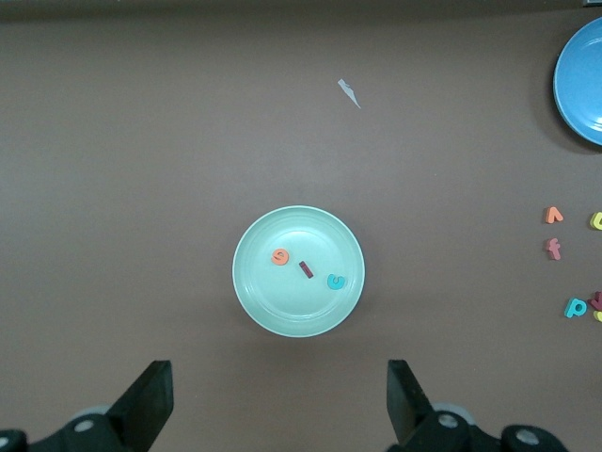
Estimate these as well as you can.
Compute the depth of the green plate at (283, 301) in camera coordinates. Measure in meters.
0.567 meters

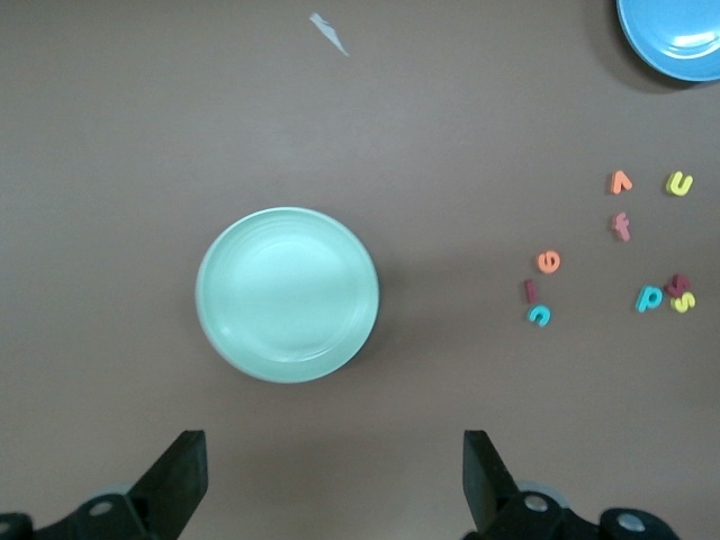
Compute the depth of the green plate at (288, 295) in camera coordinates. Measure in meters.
0.502 meters

